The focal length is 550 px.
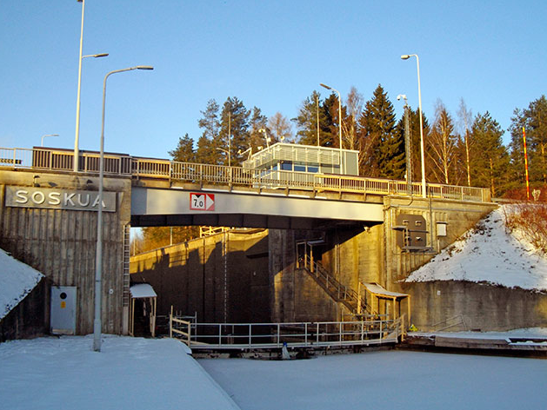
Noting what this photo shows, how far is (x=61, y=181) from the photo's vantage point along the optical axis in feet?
86.6

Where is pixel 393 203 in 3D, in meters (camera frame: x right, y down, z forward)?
(7.84, -0.08, 36.20)

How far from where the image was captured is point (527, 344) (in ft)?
80.6

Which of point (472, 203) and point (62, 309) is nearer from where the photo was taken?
point (62, 309)

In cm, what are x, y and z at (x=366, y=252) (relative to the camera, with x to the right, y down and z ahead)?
(632, 322, 3753)

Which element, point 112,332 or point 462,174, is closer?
point 112,332

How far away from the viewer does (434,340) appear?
2812 centimetres

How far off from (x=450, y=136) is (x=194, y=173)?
51.5 metres

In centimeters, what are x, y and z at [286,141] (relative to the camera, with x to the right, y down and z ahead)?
(181, -884, 7697)

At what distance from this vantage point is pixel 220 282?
53639 mm

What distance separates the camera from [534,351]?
24.4 meters

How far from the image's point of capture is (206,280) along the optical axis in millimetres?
54772

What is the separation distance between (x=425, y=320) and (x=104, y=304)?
745 inches

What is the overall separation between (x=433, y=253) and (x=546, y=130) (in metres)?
32.7

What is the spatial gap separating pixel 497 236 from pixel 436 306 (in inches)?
289

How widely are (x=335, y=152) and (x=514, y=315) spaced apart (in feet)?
54.4

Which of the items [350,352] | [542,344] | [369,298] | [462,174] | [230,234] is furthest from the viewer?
[462,174]

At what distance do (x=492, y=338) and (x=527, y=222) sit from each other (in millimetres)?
12799

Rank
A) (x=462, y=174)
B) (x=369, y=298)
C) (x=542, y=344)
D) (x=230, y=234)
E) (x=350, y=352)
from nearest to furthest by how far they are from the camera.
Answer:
(x=542, y=344) → (x=350, y=352) → (x=369, y=298) → (x=230, y=234) → (x=462, y=174)

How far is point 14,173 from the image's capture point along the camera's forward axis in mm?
25542

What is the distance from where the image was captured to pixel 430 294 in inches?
1313

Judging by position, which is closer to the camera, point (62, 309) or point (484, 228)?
point (62, 309)

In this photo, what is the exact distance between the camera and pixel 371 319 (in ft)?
112
